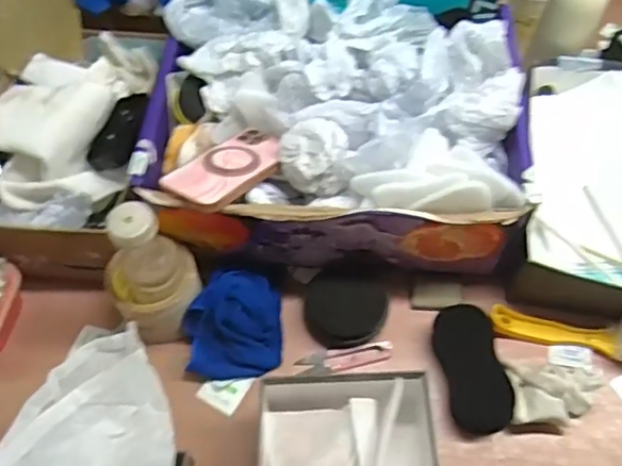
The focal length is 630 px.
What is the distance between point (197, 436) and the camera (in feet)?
2.108

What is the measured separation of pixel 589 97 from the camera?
77.6 cm

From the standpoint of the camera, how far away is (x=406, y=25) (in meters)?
0.671

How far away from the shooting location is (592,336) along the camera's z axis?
26.35 inches

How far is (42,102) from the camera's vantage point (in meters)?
0.664

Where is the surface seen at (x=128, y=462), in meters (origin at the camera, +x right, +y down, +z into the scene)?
(-0.150, 0.189, 0.521)

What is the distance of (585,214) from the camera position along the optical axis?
0.739 meters

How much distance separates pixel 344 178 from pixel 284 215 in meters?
0.070

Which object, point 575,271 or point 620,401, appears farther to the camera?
point 575,271

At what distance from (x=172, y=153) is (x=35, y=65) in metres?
0.203

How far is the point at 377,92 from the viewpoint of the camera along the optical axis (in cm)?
64.7

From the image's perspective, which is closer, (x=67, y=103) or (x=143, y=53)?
(x=67, y=103)

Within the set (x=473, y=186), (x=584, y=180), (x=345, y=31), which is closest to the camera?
(x=473, y=186)

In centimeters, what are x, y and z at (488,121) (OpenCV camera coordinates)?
(17.9, -11.2, 62.5)

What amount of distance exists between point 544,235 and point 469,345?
0.182m

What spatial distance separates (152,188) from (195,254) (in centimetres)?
9.5

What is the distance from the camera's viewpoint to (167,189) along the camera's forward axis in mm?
618

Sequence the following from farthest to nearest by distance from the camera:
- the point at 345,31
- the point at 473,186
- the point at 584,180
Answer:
1. the point at 584,180
2. the point at 345,31
3. the point at 473,186

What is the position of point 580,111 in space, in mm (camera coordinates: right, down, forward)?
(339, -153, 775)

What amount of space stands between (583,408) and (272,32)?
52.1cm

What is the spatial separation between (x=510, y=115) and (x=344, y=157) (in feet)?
0.580

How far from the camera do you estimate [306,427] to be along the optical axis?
22.72 inches

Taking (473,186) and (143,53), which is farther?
(143,53)
